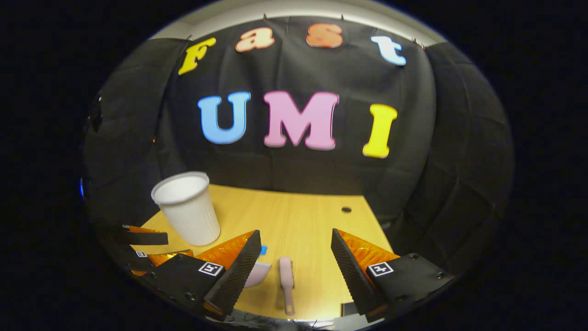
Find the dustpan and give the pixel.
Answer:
(257, 273)

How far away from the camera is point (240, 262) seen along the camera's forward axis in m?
0.076

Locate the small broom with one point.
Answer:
(286, 280)

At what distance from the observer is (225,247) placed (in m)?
0.093

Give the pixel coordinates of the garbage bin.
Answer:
[186, 209]

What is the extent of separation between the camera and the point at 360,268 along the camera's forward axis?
0.064 metres

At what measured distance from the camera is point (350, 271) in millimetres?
72

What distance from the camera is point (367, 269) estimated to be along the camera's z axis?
0.059 metres

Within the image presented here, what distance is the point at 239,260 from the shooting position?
7.7 cm

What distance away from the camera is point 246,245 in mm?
102
